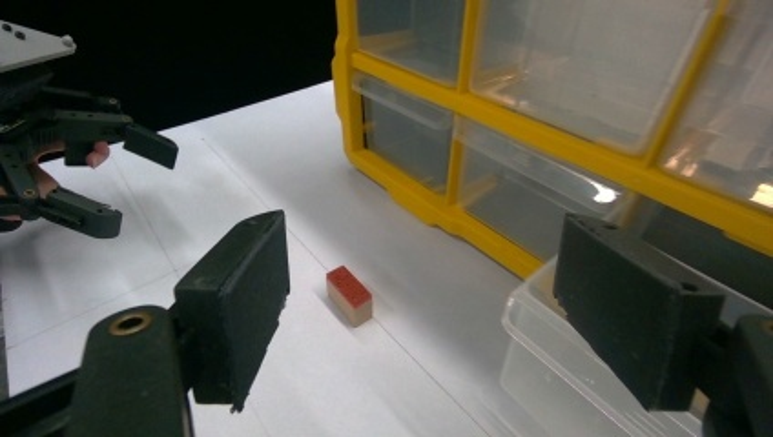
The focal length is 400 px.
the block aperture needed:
22 mm
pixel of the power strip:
Not found
